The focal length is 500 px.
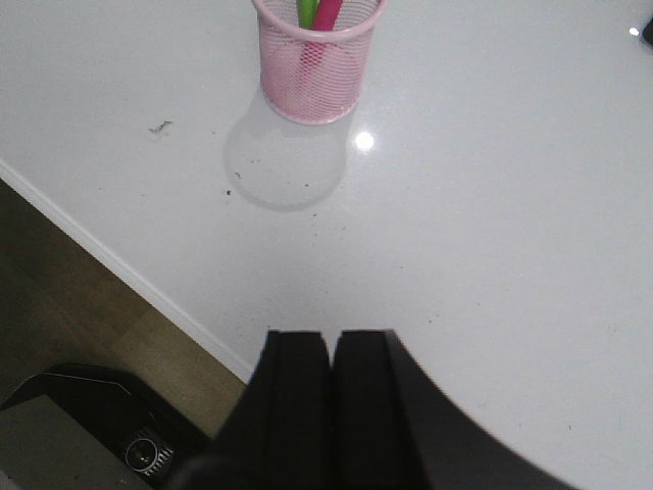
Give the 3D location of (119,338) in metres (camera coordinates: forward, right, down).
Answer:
(1.049, -0.422, 0.218)

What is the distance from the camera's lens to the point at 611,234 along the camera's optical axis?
38.2 cm

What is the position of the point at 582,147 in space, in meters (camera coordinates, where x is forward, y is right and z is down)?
(0.408, 0.208, -0.069)

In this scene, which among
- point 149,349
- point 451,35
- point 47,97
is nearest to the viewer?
point 47,97

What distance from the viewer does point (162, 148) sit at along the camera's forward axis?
14.87 inches

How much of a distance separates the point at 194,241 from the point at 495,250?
0.217 meters

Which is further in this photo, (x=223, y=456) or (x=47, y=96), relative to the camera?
(x=47, y=96)

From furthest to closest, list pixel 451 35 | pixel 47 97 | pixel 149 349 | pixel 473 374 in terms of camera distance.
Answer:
pixel 149 349, pixel 451 35, pixel 47 97, pixel 473 374

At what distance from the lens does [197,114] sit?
1.283 feet

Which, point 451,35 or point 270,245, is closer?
point 270,245

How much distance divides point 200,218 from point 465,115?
22.7 centimetres

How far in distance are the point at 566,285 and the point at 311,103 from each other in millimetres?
227

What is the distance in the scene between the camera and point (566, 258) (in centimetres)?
37.1

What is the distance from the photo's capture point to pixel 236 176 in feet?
1.227

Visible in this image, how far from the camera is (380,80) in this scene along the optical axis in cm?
41.7

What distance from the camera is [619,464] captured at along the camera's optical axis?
321 mm

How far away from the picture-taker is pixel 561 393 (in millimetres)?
335

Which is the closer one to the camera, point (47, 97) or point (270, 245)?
point (270, 245)

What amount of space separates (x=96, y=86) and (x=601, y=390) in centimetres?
42.6

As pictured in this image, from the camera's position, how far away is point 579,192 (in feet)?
1.288

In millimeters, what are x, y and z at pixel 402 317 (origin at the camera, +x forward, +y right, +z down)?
(345, 54, 58)

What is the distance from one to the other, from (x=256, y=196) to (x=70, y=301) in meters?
0.867

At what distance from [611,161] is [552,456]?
0.232m
